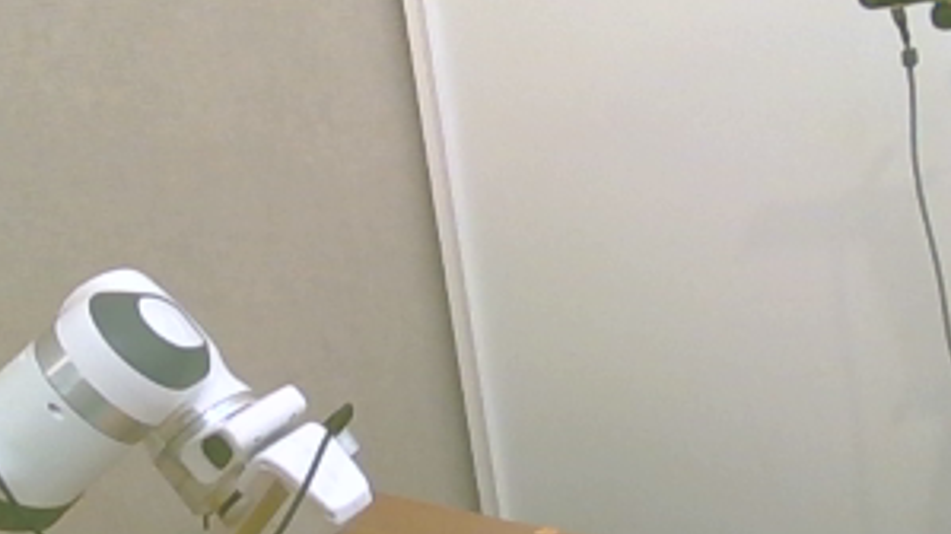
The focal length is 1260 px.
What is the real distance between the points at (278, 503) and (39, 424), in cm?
16.4
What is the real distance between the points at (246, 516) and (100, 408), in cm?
15.5
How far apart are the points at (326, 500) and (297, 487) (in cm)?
2.8
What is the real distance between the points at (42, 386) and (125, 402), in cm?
5.1
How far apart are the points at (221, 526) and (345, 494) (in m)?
0.155
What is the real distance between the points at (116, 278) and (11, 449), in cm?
15.5
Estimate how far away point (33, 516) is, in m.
0.814
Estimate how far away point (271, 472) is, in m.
0.846
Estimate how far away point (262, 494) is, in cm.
87.4
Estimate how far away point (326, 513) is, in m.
0.824
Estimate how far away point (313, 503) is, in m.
0.829
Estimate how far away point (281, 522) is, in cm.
86.9
